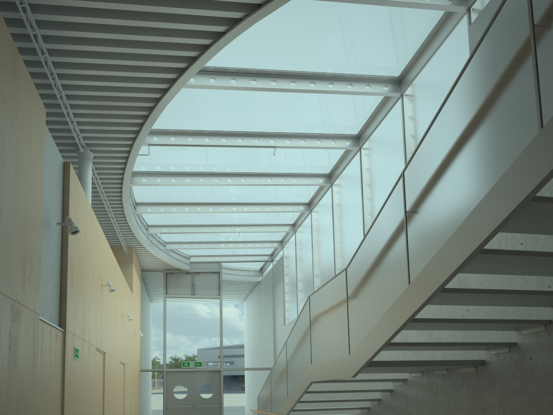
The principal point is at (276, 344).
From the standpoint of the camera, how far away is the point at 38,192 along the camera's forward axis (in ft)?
14.2

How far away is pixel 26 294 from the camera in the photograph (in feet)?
13.0

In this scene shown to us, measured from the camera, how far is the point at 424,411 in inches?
256

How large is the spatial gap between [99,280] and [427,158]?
5.83m

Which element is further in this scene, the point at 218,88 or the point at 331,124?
the point at 331,124

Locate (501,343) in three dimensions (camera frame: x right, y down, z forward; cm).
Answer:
(231, -2, 471)

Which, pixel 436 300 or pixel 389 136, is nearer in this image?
pixel 436 300

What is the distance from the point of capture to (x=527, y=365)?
458cm

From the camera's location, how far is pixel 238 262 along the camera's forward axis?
666 inches

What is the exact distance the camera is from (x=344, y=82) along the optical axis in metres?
7.04

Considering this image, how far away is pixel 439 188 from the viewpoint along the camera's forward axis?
11.0ft

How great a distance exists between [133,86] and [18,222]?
3277mm

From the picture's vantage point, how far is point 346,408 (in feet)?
27.2

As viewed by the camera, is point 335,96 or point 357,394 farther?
point 357,394

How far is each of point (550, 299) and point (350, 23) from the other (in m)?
4.47

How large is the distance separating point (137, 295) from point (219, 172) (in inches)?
243

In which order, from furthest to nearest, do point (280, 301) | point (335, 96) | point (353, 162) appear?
point (280, 301) > point (353, 162) > point (335, 96)

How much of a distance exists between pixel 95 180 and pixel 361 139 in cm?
503

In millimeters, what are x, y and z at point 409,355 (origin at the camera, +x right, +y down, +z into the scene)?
(2010, 165, 6927)

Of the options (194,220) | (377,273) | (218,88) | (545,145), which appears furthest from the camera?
(194,220)

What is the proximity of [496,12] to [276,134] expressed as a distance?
6.22m

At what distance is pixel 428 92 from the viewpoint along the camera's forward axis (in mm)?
6464

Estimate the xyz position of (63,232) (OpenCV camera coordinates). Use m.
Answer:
(-2.54, -1.34, 5.48)
